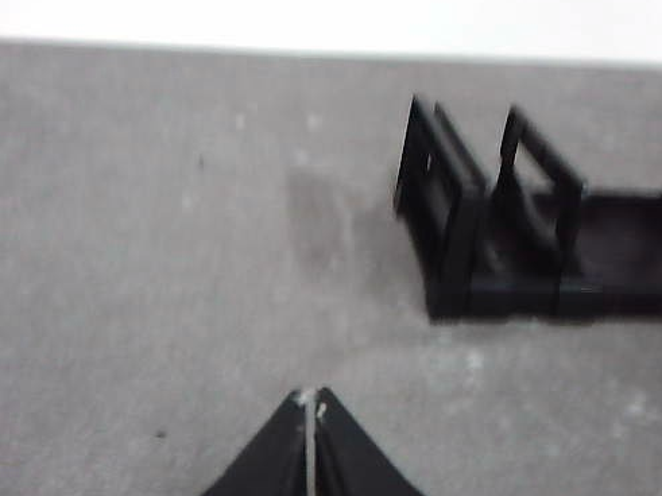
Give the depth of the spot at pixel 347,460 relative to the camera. 0.091 m.
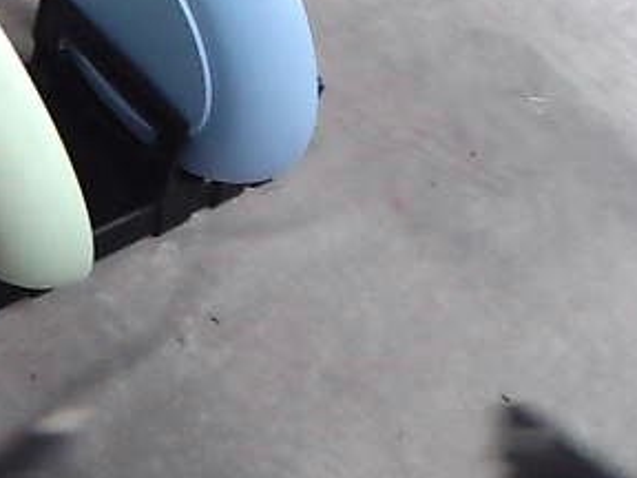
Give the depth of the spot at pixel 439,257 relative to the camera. 0.600 m.
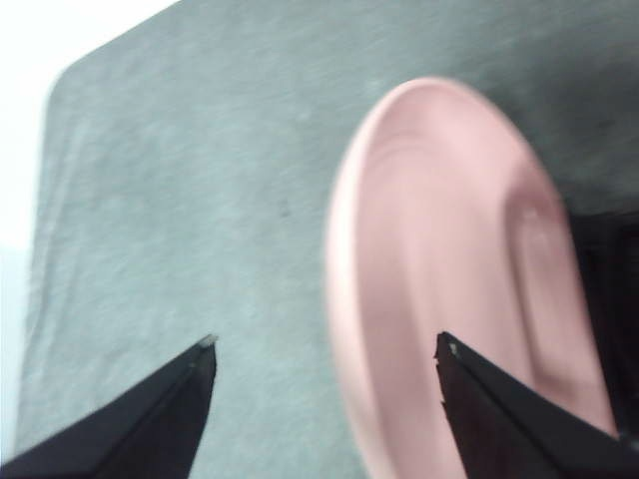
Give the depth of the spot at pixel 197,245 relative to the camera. 0.426 m.
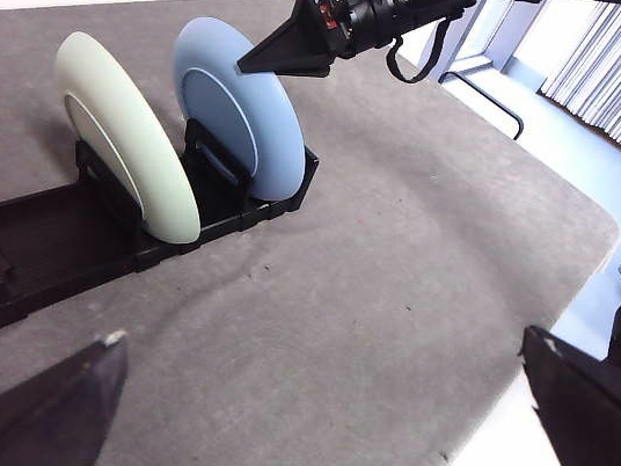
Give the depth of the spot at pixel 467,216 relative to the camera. 0.759 m.
